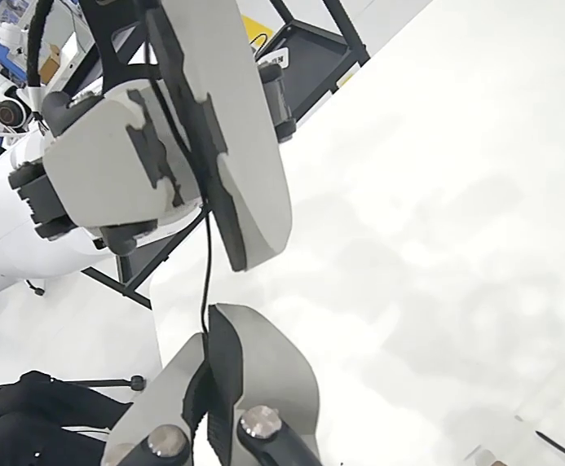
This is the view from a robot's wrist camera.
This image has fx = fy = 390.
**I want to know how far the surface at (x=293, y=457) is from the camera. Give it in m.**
0.069 m.

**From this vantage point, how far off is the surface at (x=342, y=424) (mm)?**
288 mm.

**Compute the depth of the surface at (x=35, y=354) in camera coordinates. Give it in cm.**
177.4 cm.

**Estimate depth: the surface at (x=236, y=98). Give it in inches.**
3.4 in.

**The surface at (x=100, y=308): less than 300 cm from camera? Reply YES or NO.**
YES.

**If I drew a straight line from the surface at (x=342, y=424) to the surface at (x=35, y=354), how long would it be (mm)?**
2027 mm.

